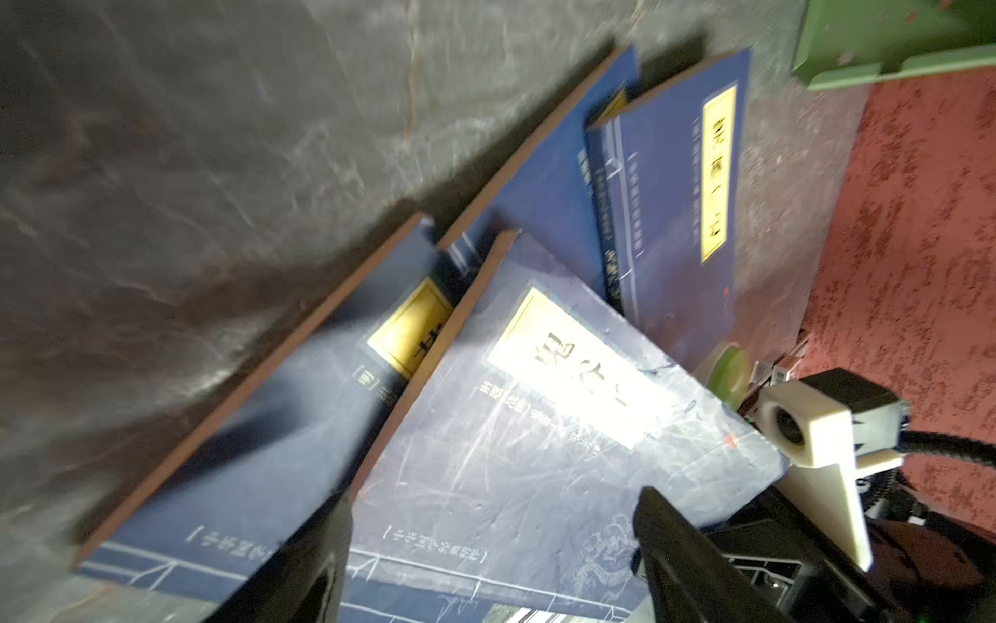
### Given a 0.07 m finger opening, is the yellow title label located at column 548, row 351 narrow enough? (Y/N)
Y

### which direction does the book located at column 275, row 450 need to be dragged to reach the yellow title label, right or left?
Right

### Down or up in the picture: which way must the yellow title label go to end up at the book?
Down

